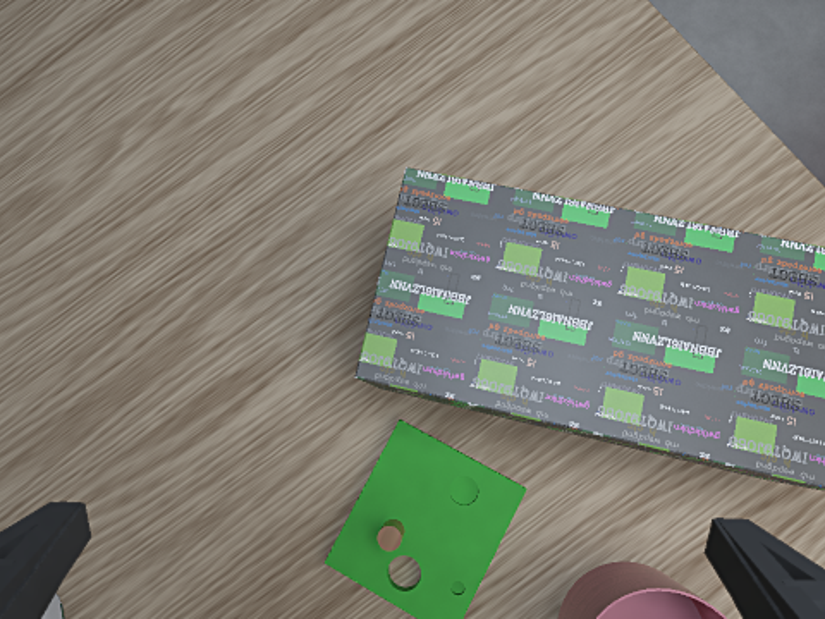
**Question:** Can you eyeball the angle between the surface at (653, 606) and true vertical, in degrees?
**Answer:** 90°

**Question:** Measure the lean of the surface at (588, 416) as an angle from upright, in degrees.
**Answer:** 90°

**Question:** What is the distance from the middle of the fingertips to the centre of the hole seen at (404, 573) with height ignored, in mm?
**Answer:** 77 mm

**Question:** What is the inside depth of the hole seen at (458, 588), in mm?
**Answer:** 4 mm

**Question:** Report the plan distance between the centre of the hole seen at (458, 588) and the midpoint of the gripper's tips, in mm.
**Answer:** 84 mm

